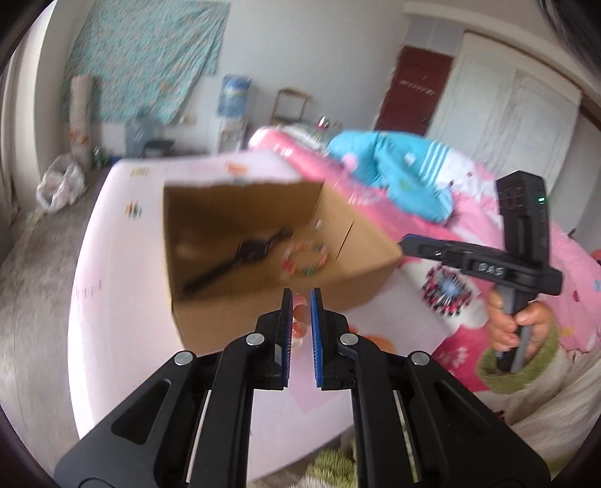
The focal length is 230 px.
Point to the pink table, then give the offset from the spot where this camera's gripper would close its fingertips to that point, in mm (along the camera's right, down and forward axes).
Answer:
(113, 300), offset (-271, 52, 113)

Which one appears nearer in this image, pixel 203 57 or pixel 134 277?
pixel 134 277

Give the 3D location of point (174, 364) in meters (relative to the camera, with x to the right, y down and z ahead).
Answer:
(-0.041, 0.040, 0.060)

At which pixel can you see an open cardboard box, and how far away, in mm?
[225,327], 210 mm

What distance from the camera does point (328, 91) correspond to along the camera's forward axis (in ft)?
7.15

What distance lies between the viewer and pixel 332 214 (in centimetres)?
45.7

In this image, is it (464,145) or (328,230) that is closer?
(328,230)

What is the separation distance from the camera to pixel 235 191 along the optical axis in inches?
15.19

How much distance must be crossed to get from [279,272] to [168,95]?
196.9 cm

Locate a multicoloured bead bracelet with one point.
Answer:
(306, 259)

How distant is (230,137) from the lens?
1.87 metres

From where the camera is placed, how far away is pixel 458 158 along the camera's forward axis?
74.3 centimetres

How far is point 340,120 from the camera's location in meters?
2.53

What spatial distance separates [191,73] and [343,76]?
5.406ft

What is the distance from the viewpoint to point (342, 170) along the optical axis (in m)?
0.83

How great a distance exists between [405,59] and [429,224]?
3.01 metres

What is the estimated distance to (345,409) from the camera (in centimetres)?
23.3

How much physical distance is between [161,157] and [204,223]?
151.9cm

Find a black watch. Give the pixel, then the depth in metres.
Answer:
[240, 259], 0.382 metres

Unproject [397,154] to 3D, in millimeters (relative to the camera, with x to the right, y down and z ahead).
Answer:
(324, -292, 697)

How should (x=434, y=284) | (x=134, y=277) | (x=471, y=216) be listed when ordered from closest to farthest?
1. (x=134, y=277)
2. (x=434, y=284)
3. (x=471, y=216)

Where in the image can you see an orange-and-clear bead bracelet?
[299,329]
